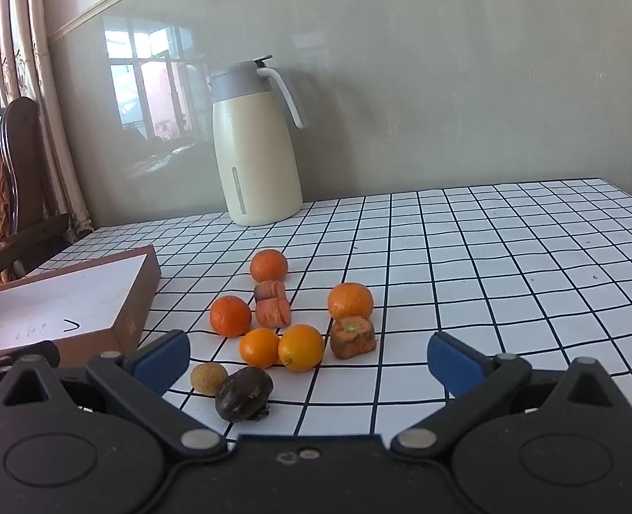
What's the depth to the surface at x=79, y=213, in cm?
82.0 cm
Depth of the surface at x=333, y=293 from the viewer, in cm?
31.3 cm
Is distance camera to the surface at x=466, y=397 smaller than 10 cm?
yes
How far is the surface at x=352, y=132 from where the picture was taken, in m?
0.644 m
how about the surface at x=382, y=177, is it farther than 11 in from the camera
yes
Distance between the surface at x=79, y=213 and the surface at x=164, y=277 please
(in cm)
55.3 cm
